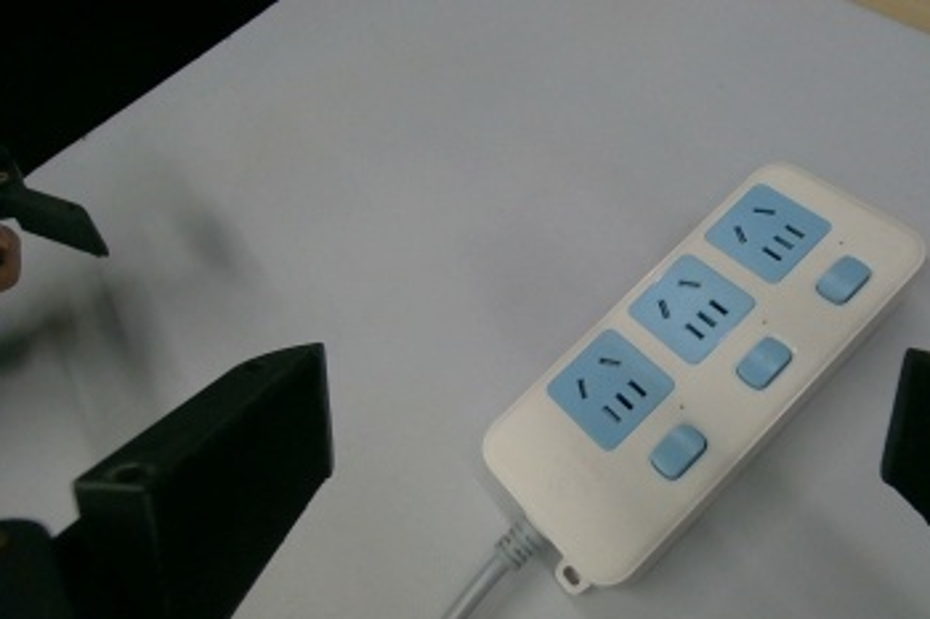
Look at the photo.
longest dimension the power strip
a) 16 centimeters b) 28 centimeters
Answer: a)
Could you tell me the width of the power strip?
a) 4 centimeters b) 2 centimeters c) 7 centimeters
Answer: c)
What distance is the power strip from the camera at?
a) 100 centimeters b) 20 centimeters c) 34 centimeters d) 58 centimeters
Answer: b)
